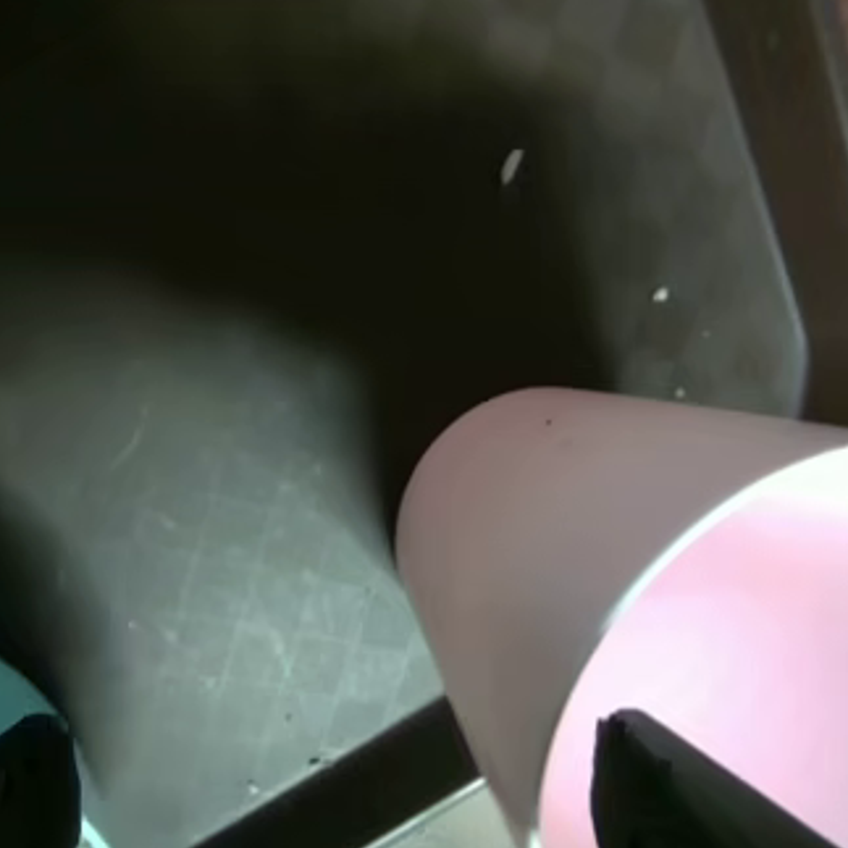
lateral correction for the pink cup seen at (x=794, y=636) ... 77 millimeters right
fingertip approach distance the pink cup seen at (x=794, y=636) ... 41 millimeters
